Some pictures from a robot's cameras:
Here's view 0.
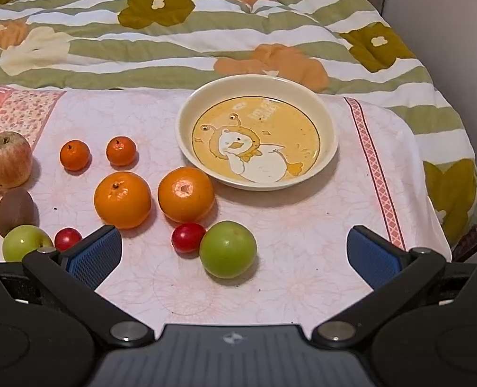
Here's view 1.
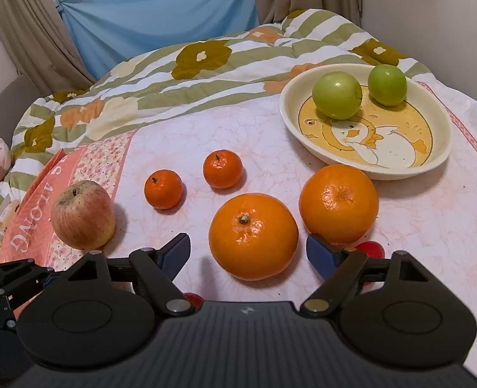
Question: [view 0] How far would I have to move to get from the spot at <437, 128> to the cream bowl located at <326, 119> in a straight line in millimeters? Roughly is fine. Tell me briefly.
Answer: Roughly 412 mm in a straight line.

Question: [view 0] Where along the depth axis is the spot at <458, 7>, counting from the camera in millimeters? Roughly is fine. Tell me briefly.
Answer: It's about 852 mm away.

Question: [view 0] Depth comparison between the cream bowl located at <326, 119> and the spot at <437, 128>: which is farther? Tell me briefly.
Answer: The spot at <437, 128> sits farther back.

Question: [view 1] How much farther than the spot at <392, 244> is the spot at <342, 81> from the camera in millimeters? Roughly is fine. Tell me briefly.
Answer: Estimated 52 mm.

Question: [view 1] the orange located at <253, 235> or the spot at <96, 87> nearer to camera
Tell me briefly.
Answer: Closer: the orange located at <253, 235>

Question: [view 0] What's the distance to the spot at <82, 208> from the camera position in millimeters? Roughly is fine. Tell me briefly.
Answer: Somewhere near 372 mm.

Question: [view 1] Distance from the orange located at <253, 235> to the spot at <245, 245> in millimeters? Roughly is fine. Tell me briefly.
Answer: That's roughly 6 mm.

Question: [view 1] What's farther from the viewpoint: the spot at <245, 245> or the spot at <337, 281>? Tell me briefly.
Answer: The spot at <245, 245> is farther.

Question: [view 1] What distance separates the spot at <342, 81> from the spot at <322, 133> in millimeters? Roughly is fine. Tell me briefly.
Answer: Straight line: 60 mm.

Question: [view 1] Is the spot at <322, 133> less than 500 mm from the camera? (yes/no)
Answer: yes

